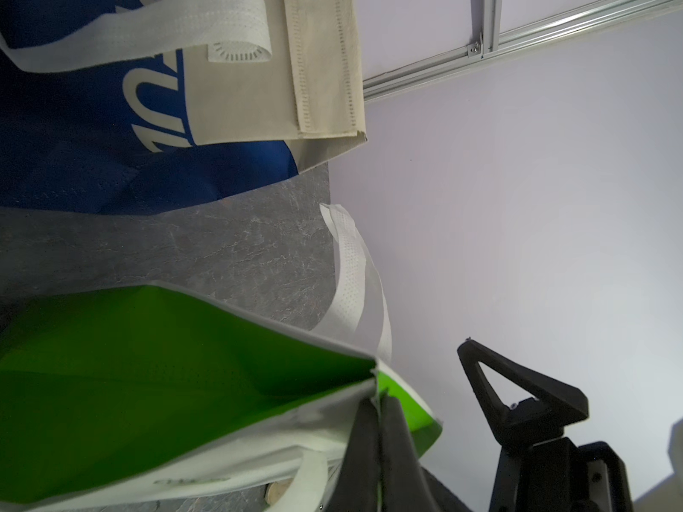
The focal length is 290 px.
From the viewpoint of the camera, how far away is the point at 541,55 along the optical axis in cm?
55.6

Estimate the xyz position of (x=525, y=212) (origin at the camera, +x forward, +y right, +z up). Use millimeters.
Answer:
(567, 388, 85)

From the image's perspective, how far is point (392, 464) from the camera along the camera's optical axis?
0.217 feet

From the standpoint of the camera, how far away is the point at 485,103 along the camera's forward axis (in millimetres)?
602

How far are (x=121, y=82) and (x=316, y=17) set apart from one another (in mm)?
100

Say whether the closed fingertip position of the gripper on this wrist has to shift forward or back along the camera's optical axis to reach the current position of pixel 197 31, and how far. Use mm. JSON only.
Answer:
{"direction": "forward", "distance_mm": 39}

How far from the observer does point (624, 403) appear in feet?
1.611

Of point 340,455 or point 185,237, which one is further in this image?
point 185,237

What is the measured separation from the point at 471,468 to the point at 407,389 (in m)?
0.689

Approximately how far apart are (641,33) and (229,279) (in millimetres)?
837

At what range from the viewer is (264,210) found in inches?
18.53

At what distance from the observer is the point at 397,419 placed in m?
0.081

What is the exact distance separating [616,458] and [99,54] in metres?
0.310

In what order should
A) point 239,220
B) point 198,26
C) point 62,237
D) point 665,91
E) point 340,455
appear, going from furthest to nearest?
point 665,91 → point 239,220 → point 62,237 → point 198,26 → point 340,455

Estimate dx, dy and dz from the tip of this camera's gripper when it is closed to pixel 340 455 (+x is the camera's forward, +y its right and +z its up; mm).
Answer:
(12, -10, -19)

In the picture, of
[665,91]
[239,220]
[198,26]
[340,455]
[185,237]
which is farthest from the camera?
[665,91]

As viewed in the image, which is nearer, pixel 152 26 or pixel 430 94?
pixel 152 26

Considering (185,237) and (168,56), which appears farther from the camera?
(185,237)

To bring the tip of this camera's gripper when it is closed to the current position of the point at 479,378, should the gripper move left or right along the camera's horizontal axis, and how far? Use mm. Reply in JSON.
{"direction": "right", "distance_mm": 76}

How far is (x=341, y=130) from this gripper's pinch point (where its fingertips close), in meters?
0.120

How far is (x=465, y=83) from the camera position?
621 millimetres

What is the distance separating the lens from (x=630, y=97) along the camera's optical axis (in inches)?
19.36

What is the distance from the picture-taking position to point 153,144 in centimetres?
16.1

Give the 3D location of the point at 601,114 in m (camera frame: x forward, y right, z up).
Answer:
(0.511, 0.511, 0.261)

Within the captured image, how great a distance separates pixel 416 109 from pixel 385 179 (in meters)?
0.170

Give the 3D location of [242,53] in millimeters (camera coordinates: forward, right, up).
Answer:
(143, -47, 91)

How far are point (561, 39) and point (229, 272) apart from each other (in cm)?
75.0
